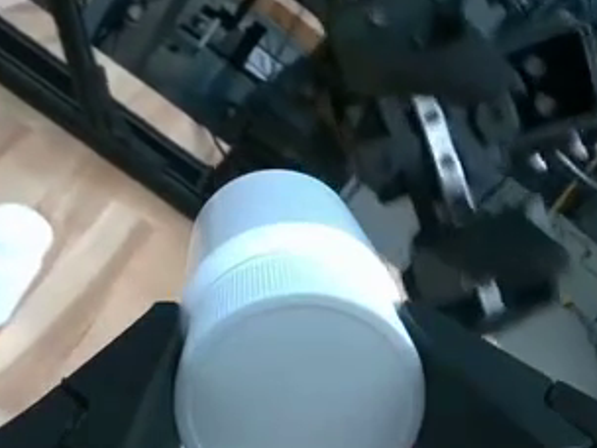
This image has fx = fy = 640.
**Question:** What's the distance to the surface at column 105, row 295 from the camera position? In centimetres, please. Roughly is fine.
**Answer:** Estimated at 45 cm.

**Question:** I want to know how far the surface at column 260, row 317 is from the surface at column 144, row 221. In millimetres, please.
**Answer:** Just about 476 mm.

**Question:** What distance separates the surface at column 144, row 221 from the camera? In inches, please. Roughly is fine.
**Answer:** It's about 21 in away.

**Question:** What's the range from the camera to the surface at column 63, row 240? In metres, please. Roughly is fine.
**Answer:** Somewhere near 0.46 m.

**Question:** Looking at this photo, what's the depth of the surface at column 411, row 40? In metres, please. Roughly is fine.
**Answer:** The camera is 0.24 m from the surface at column 411, row 40.

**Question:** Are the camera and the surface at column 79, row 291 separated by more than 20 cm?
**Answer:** Yep

